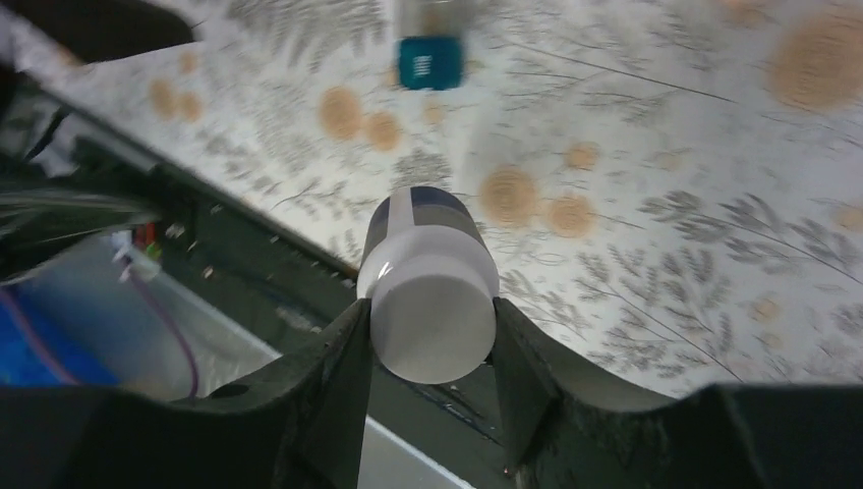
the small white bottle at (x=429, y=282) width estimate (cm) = 4.7
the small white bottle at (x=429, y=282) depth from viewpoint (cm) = 12.9
